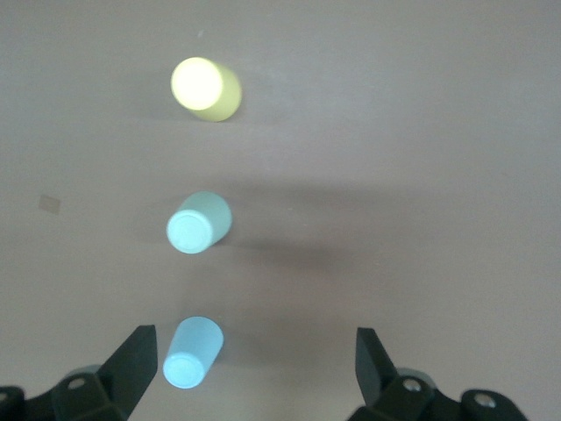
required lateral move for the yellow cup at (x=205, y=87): Left
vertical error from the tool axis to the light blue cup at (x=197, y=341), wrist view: Down 6.3 inches
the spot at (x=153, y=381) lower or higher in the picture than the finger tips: Lower
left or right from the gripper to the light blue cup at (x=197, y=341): Left
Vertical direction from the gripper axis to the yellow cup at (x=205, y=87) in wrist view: Up
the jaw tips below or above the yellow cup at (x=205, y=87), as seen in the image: Below
